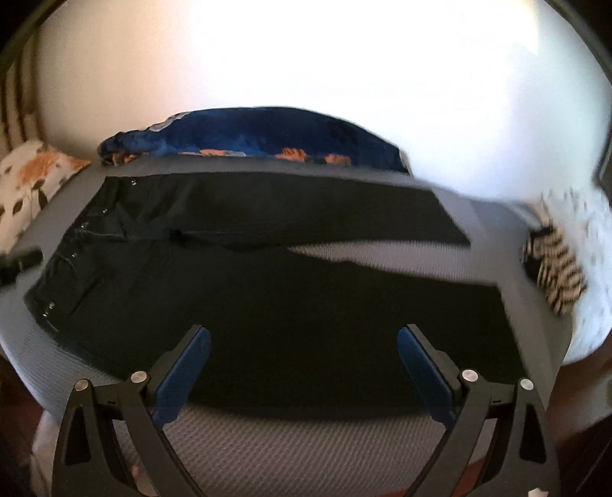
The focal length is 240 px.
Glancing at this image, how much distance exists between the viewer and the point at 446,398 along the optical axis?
0.058m

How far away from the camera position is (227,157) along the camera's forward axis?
0.486 m

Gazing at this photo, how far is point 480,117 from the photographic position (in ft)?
1.385

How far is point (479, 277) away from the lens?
12.38 inches

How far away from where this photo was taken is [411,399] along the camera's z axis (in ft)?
0.606

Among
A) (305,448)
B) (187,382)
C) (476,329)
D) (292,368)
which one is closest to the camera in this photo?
(187,382)

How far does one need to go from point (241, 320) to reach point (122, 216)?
10.93 inches

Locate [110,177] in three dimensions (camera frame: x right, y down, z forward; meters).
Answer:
(-0.432, -0.180, 0.371)

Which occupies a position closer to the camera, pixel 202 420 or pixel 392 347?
pixel 202 420

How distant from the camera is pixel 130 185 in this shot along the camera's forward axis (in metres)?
0.378

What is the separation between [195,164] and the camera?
0.459 m

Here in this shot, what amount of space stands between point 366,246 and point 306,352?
0.596 feet

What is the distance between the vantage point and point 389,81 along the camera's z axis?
414mm

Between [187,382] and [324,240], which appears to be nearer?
[187,382]

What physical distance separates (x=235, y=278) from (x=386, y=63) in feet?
1.850

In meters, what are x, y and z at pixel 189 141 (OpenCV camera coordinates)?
(-0.261, -0.269, 0.444)

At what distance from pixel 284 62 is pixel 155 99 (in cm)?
36.6
